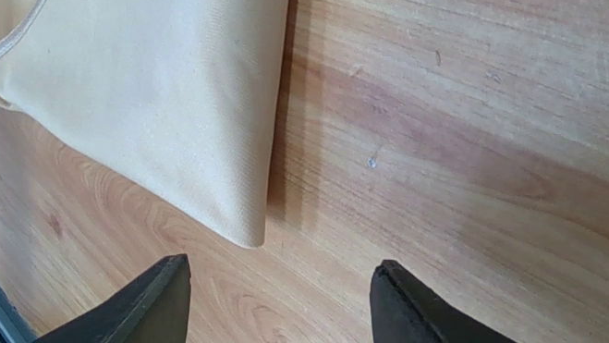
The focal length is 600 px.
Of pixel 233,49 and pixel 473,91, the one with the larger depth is pixel 233,49.
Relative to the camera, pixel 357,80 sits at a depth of 17.4 centimeters.
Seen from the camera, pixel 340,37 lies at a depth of 17.5 centimeters.
